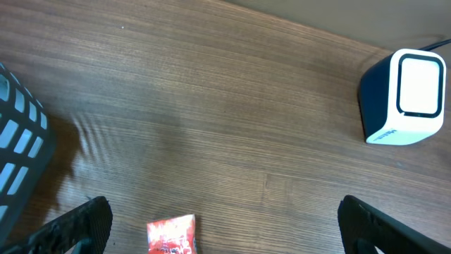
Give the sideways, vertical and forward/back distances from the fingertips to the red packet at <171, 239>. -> Approximately 5.6 cm to the left, 13.9 cm down and 9.2 cm forward.
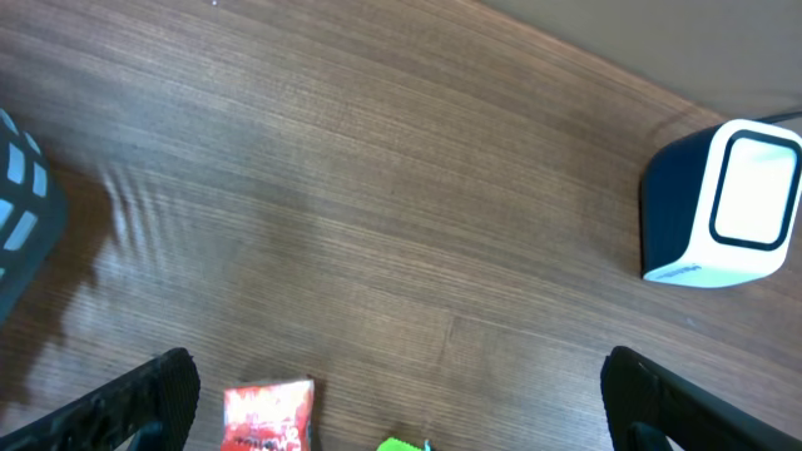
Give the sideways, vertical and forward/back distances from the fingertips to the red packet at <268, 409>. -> Approximately 7.7 cm to the left, 12.8 cm down and 9.4 cm forward.
